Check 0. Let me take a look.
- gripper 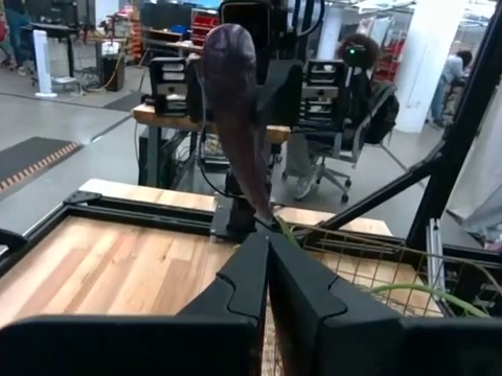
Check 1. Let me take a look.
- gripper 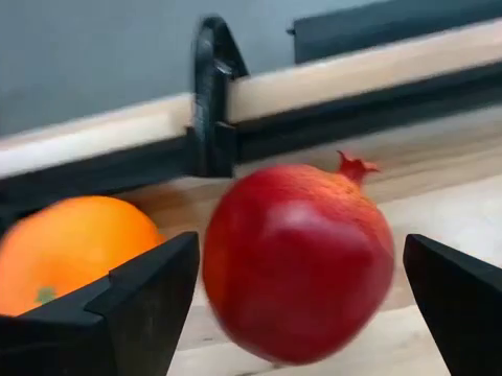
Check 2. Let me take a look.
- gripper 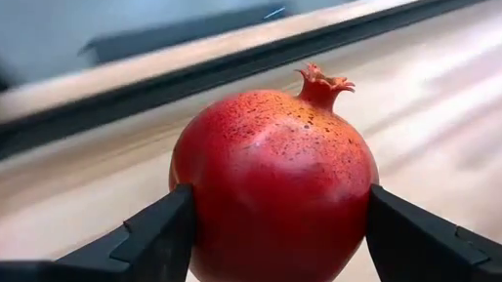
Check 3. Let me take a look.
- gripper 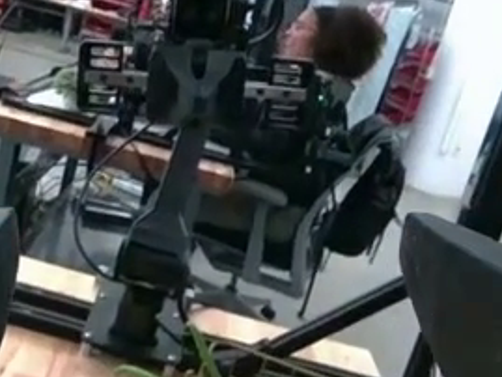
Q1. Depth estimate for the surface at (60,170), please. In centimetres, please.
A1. 280cm

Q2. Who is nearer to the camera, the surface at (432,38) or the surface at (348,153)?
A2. the surface at (348,153)

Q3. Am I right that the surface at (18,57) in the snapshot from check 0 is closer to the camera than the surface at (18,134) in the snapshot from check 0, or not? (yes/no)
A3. no

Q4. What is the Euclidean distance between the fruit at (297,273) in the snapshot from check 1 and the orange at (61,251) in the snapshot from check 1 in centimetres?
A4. 10cm

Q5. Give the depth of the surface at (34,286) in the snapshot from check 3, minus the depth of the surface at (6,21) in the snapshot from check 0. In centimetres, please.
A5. -391cm

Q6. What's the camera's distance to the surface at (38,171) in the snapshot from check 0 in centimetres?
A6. 276cm

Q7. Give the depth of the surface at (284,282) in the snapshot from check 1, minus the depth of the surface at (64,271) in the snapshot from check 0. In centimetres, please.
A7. -44cm

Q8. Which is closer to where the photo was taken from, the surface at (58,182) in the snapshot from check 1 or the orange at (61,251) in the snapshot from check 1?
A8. the orange at (61,251) in the snapshot from check 1

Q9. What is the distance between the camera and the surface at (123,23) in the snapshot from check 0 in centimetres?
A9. 508cm

